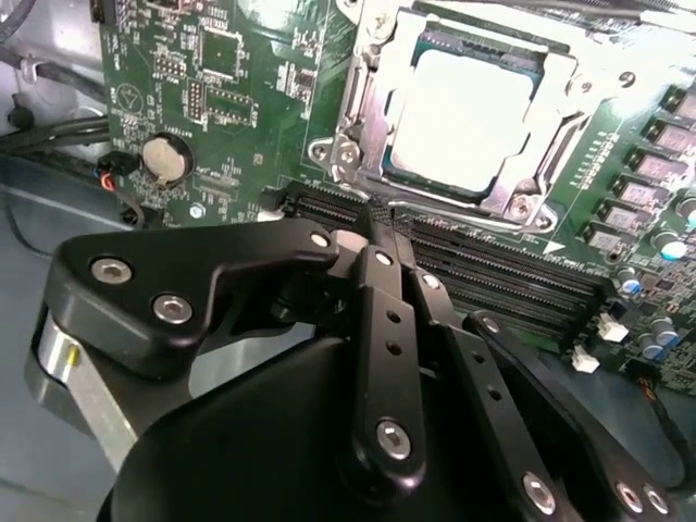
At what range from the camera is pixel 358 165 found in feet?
0.557

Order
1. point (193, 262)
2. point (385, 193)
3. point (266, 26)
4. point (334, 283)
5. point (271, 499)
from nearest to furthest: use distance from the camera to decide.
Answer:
point (271, 499) < point (193, 262) < point (334, 283) < point (266, 26) < point (385, 193)

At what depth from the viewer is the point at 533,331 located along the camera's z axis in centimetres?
19.9

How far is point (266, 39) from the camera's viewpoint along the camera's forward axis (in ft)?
0.513

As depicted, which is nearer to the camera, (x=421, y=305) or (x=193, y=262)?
(x=193, y=262)

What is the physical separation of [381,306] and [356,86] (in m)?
0.094

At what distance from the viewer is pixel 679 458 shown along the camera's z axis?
6.73 inches

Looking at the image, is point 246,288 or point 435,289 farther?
point 435,289

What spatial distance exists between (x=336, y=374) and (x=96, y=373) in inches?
1.56

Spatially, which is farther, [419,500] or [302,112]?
[302,112]

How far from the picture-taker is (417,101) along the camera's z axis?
0.490 feet

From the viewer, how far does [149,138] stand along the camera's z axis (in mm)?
185

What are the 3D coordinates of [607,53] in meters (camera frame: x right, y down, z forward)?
(0.082, -0.064, 0.134)

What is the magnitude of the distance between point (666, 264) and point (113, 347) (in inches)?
7.59

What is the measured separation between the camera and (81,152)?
8.73 inches

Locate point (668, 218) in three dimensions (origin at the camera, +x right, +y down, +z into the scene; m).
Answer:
(0.120, -0.015, 0.159)

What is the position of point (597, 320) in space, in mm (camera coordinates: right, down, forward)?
(103, 25, 175)

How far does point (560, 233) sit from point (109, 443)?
16.6 centimetres

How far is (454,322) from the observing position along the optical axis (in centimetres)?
11.2

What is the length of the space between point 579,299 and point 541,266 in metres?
0.023

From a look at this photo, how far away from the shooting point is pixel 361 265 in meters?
0.111

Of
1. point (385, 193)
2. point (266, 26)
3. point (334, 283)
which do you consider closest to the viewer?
point (334, 283)

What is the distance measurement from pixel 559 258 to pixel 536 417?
9.9cm
